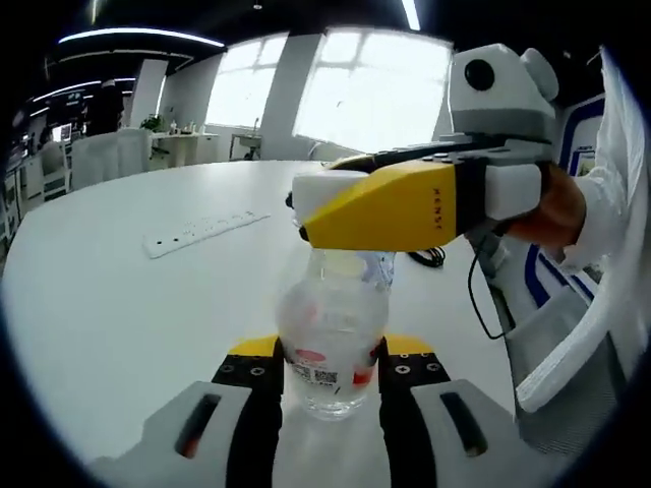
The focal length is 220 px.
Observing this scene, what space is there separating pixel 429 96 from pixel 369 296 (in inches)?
101.99

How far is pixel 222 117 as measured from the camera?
10.397 ft

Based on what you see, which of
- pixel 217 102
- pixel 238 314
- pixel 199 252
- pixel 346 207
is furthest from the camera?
pixel 217 102

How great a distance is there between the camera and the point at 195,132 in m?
2.529

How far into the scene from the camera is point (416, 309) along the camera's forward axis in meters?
0.315

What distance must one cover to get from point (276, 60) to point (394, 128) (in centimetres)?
225.8

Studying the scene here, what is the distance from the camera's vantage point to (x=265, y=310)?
0.801 feet

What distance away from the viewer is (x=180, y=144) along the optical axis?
8.871ft

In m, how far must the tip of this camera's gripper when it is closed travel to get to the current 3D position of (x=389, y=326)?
0.179

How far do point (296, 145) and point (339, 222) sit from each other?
2.971 meters

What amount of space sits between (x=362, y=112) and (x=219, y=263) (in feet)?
8.343

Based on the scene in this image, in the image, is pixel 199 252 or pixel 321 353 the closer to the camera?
pixel 321 353

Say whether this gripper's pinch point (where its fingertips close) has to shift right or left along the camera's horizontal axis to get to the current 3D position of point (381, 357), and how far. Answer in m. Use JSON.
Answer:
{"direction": "right", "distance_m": 0.027}

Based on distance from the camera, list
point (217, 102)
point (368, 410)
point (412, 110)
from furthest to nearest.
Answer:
point (217, 102), point (412, 110), point (368, 410)

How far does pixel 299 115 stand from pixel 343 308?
9.954ft

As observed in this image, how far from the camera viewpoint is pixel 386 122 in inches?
84.32

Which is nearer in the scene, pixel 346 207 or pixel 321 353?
pixel 346 207

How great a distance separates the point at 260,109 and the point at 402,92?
2148 millimetres

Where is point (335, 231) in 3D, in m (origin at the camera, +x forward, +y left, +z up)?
(0.061, -0.001, 0.003)

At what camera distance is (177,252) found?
0.281 meters

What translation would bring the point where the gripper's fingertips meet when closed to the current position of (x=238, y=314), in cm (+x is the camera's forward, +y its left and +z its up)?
(10.0, 10.6, -3.6)

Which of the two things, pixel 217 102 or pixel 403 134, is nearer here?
pixel 403 134

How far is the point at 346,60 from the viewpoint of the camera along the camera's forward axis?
6.663ft

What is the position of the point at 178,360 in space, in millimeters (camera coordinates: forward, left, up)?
(144, 149, -116)

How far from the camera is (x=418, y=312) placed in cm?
30.9

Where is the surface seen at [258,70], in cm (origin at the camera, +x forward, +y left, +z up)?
(258.1, 121.2, 284.9)

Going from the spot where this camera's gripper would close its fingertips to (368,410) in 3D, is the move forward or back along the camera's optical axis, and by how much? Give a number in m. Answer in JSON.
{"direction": "forward", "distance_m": 0.031}
